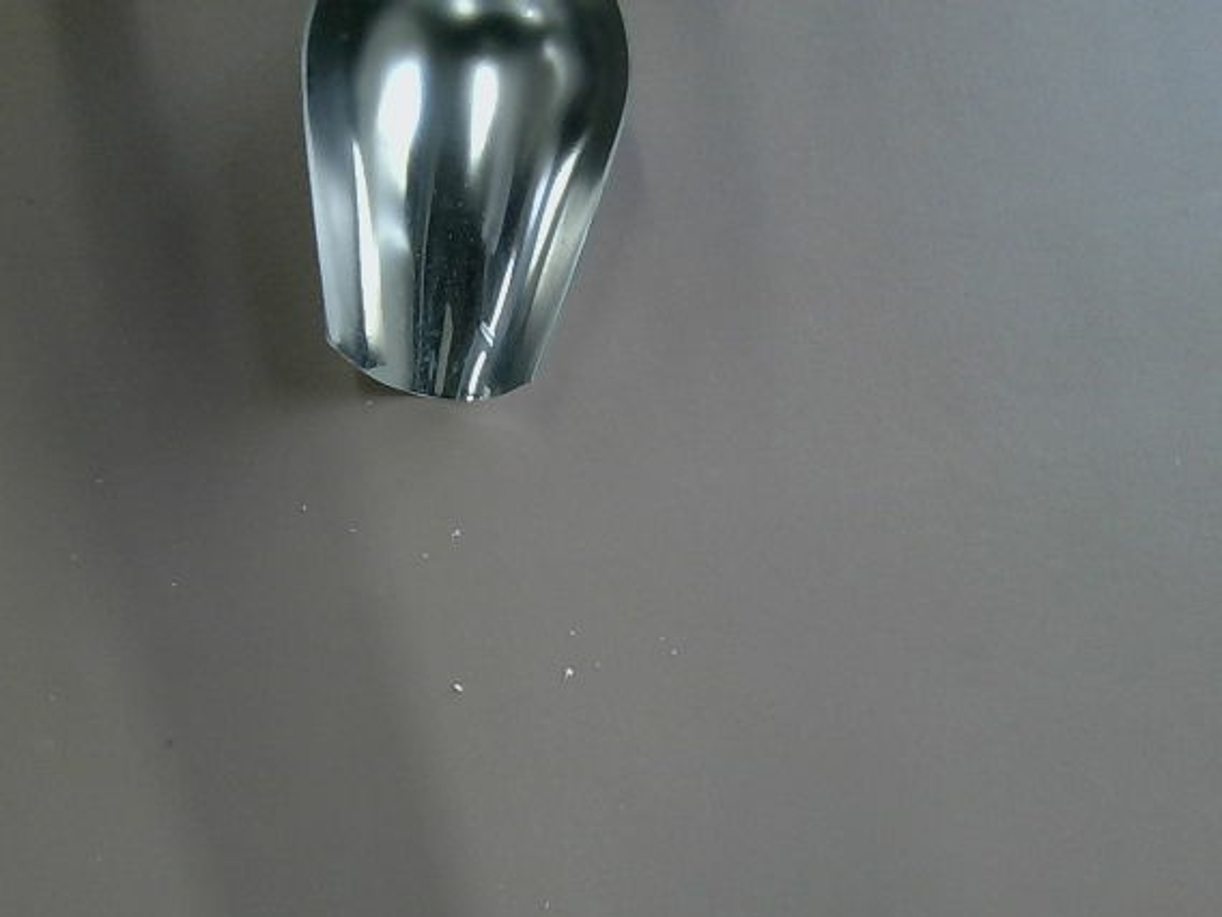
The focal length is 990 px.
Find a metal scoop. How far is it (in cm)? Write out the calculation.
Position in the image: (457, 194)
Edges: (310, 201), (599, 201)
Span in the image = 599 - 310 = 289 px
Actual span ~ 8.9 cm
Depth = focal length * actual span / span in the image = 990 * 8.9 / 289 = 30.5 cm
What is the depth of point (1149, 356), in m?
0.336
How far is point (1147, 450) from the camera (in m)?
0.339
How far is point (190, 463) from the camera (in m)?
0.346
